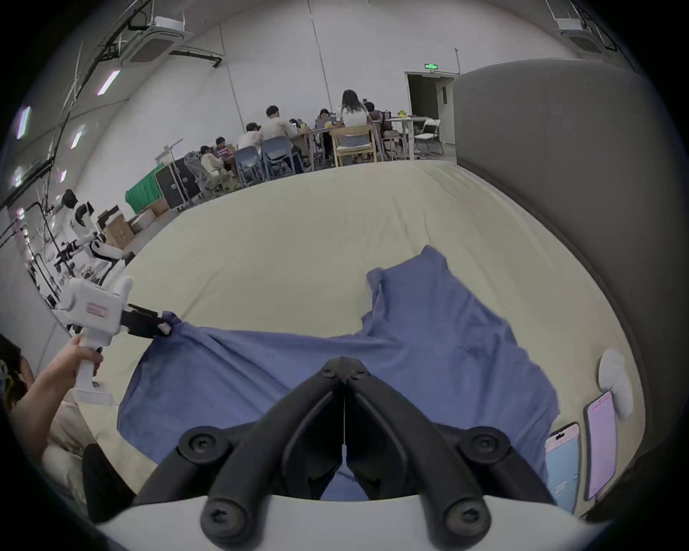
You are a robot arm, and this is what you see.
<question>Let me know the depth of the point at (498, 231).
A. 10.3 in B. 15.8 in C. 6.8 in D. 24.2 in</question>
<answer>B.</answer>
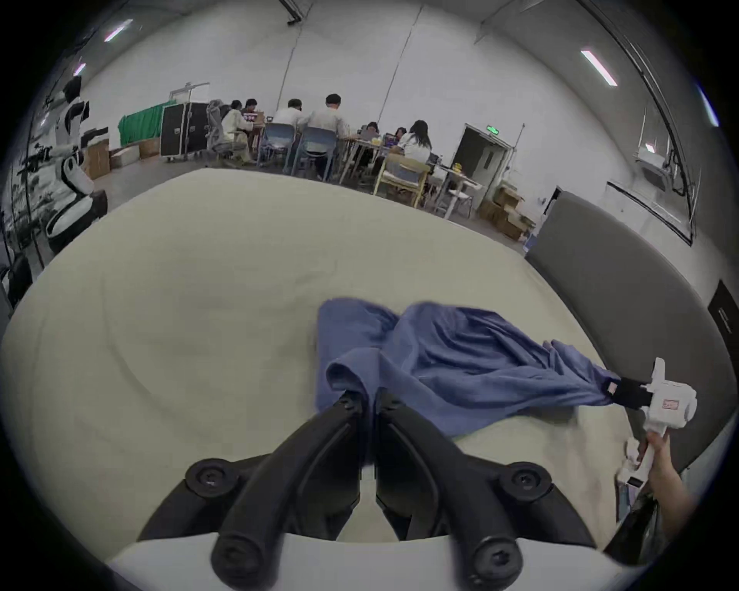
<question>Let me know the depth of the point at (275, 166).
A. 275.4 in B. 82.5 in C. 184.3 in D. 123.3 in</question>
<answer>D.</answer>
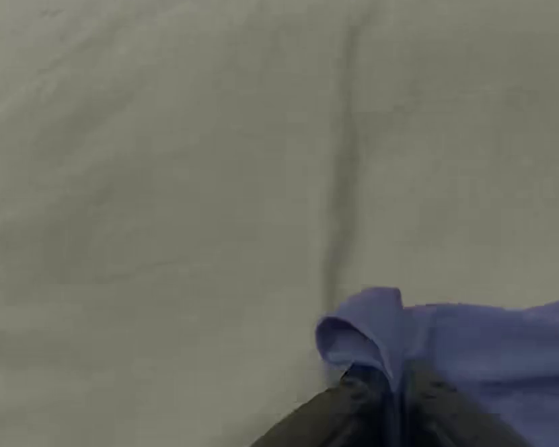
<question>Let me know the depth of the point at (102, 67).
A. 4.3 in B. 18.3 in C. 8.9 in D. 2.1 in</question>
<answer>C.</answer>
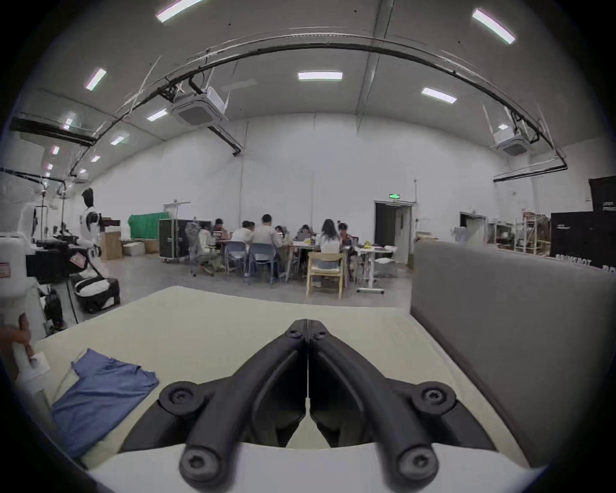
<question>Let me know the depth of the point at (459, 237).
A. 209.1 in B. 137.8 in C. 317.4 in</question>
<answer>B.</answer>
